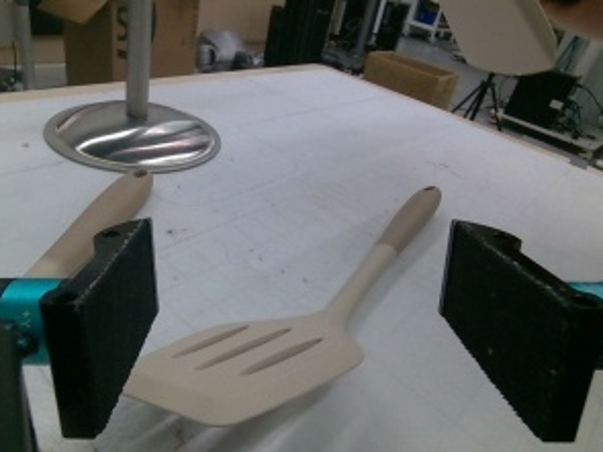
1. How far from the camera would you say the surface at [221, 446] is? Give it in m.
Around 0.168 m.
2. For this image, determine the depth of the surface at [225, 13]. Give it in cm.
Around 295.8 cm.
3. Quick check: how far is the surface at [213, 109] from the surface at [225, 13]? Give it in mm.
I get 2843 mm.
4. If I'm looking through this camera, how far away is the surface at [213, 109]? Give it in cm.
Its depth is about 47.0 cm.
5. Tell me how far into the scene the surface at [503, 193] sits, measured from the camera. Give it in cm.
Roughly 44.9 cm.
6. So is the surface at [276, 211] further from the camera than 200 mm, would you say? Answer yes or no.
Yes.
